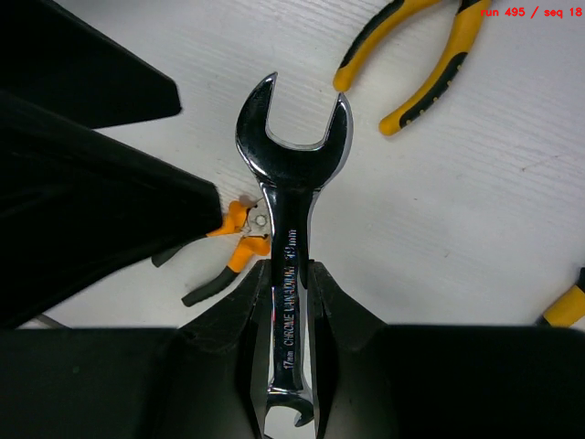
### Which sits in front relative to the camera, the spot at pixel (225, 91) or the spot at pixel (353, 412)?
The spot at pixel (353, 412)

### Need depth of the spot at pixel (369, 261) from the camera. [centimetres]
24.8 cm

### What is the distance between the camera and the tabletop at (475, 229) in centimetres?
22.5 cm

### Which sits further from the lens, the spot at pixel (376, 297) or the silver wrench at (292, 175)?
The spot at pixel (376, 297)

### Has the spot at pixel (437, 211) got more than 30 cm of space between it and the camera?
No

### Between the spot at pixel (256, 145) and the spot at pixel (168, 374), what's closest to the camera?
The spot at pixel (168, 374)

